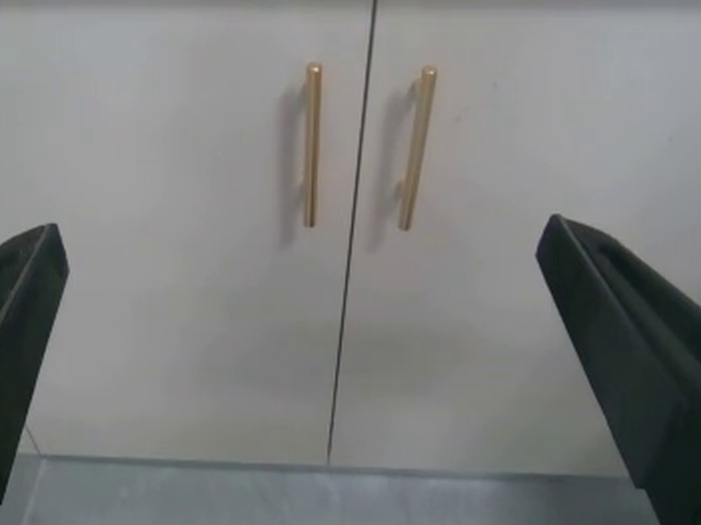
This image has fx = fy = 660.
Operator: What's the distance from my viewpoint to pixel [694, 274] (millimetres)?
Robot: 615 millimetres
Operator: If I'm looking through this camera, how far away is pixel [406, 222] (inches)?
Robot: 20.5 inches
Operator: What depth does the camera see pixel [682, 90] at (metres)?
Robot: 0.485 metres
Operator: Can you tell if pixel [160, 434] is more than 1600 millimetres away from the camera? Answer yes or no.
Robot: no
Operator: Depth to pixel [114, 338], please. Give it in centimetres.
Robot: 64.5 centimetres
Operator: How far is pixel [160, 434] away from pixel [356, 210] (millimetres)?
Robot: 422 millimetres
